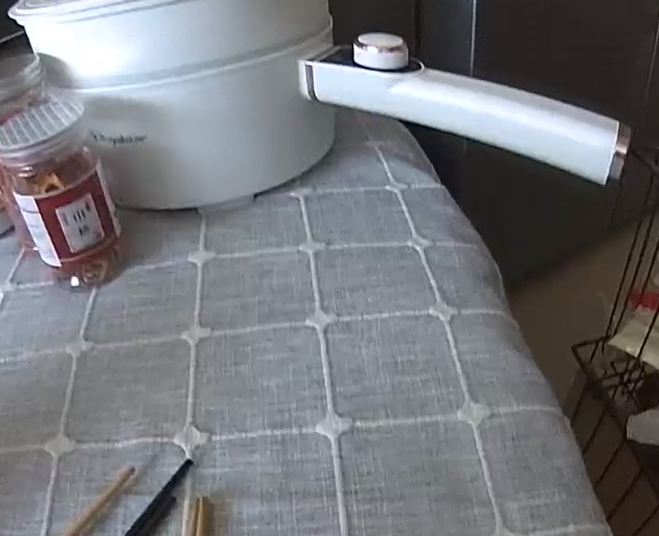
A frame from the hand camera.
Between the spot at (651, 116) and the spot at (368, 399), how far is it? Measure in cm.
76.8 cm or so.
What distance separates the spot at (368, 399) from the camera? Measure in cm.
The spot at (368, 399) sits about 28.2 cm away.
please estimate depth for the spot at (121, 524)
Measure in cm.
Somewhere near 22.9 cm.
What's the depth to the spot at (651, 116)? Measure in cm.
The spot at (651, 116) sits about 77.9 cm away.
